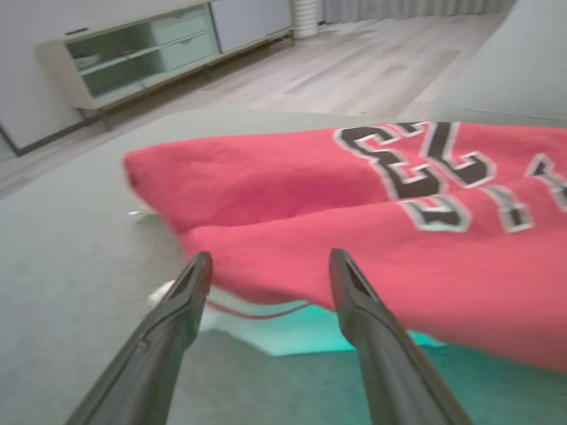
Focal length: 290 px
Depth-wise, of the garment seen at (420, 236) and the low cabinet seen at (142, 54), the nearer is the garment.
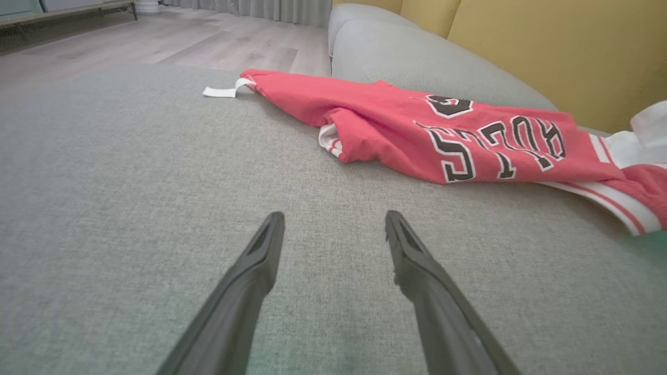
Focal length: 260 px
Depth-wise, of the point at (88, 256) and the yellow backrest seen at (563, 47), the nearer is the point at (88, 256).
